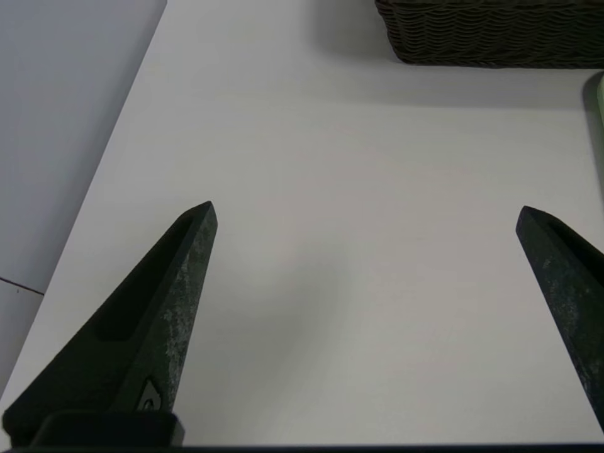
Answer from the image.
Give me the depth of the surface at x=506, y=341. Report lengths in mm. about 254 mm
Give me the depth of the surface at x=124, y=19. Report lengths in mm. about 411 mm
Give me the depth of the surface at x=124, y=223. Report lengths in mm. about 342 mm
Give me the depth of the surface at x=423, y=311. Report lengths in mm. about 272 mm
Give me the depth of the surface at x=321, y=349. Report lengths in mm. about 272 mm
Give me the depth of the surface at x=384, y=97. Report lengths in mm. about 360 mm
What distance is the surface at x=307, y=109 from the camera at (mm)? about 367 mm
